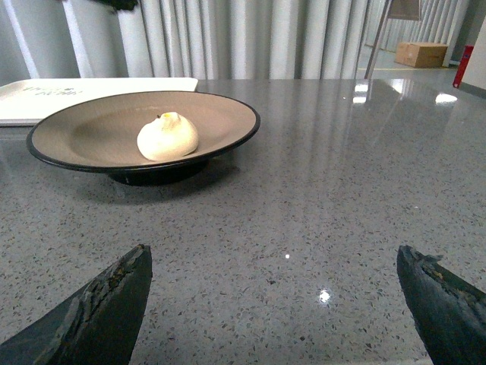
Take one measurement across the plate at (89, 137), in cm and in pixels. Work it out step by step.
Physical span ~ 20.2 cm
Opposite edges: (27, 138), (250, 138)
Span in pixels = 250 - 27 = 223 px
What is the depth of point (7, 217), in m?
0.248
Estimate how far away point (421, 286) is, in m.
0.086
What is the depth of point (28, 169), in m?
0.322
